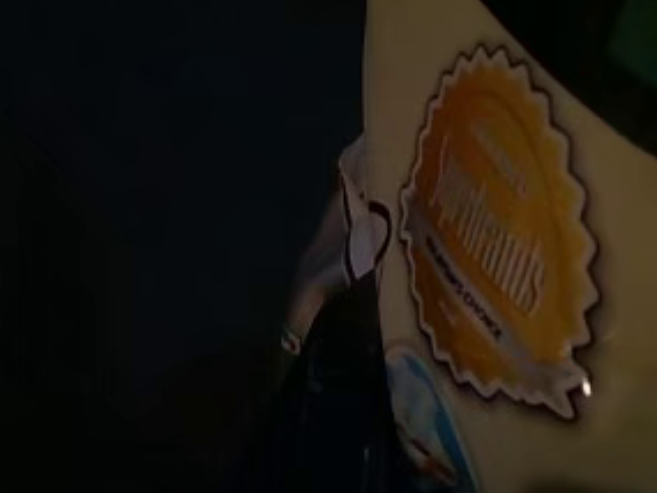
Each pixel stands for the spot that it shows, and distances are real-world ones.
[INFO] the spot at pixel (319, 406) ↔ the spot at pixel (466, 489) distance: 1.4 centimetres
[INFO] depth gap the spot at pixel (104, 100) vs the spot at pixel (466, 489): 41.3 centimetres
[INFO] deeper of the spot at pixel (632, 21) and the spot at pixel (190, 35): the spot at pixel (190, 35)
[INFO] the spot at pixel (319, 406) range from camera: 7.5 centimetres
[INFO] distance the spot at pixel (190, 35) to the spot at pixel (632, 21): 43.6 centimetres
